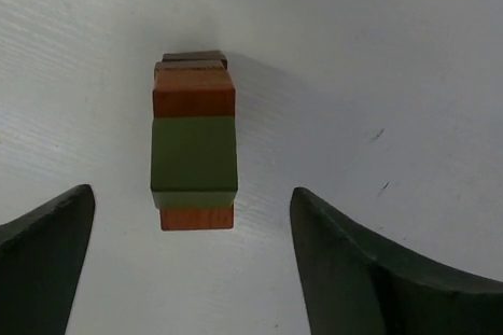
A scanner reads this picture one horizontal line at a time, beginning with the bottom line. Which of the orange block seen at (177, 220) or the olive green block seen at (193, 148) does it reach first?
the orange block
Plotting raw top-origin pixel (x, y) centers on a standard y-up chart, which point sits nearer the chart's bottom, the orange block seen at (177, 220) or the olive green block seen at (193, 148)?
the olive green block
